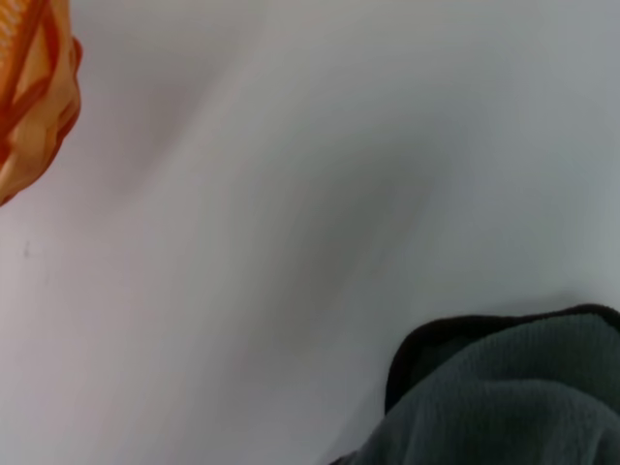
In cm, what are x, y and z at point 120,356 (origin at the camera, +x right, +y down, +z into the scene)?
(-6.8, 5.1, 23.9)

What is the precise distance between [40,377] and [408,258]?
0.153 meters

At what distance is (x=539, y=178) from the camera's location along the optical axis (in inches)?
9.29

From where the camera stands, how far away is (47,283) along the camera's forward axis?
0.245 m

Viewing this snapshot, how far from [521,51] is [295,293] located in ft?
0.433

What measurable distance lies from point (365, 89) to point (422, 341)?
10.3 centimetres

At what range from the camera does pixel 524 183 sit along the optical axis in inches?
9.29

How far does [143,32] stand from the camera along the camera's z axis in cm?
25.6

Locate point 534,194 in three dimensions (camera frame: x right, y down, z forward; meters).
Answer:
(0.093, -0.012, 0.235)

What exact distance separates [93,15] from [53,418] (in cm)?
16.7

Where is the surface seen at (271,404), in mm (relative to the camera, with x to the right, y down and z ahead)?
(-9, 69, 232)

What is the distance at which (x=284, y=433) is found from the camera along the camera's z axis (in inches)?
9.08

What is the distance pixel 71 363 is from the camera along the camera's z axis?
0.240m

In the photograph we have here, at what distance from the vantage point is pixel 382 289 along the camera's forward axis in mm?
235

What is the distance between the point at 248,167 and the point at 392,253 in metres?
0.068

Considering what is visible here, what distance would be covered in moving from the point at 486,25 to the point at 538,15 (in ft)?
0.067

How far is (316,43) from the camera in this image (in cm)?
24.9

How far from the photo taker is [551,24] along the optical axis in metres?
0.243
